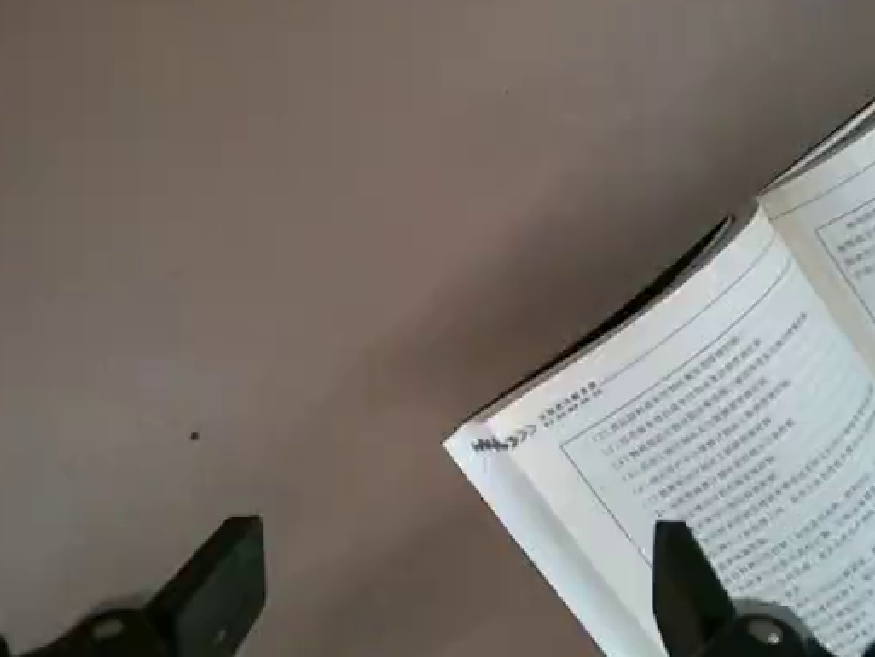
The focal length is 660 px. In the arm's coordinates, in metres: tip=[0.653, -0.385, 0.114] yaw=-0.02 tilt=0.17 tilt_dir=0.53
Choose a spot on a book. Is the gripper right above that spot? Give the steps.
Book: pixel (819, 391)
Spot straight below the gripper: (440, 428)
Gap right in the picture ~ 0.143 m
Gap up in the picture ~ 0.017 m
Picture right, in the arm's axes = (cos(yaw), sin(yaw)) = (cos(-0.02), sin(-0.02)) = (1.000, -0.020)
Picture up, in the arm's axes = (-sin(yaw), cos(yaw)) = (0.020, 1.000)
Move = gap right * picture right + gap up * picture up = 0.143 * (1.000, -0.020) + 0.017 * (0.020, 1.000) = (0.143, 0.014) m
Goal = tip + move = (0.653, -0.385) + (0.143, 0.014) = (0.796, -0.371) m
Length of the move = sqrt(0.143**2 + 0.014**2) = 0.144 m
Lined up (within 0.02 m)? 0.144 >= 0.02, so no
